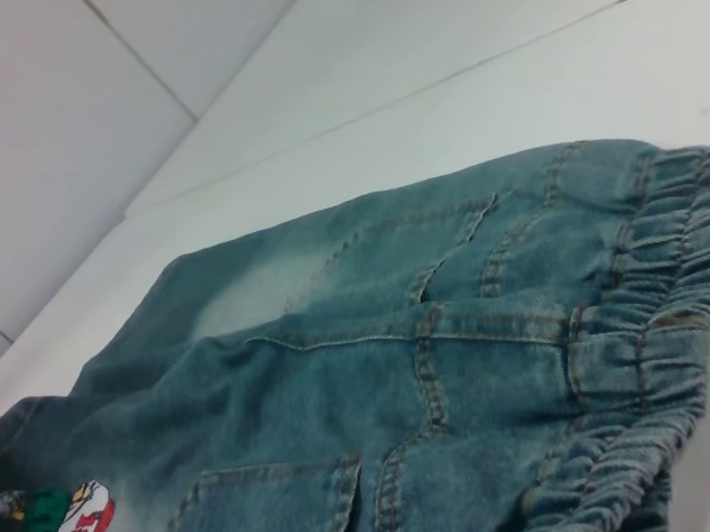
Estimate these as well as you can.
Distance of the surface at x=282, y=436 from the lens? [centimetres]
=> Roughly 38.8 centimeters.
camera to the surface at x=329, y=462 distance pls
[centimetres]
=> About 35.1 centimeters from the camera.
How far do you reckon the surface at x=328, y=434 is from the surface at x=98, y=141? [centimetres]
=> Looks like 74.6 centimeters.
how about the surface at x=98, y=141, is it farther than 210 centimeters from the camera
Return a boolean.
=> False
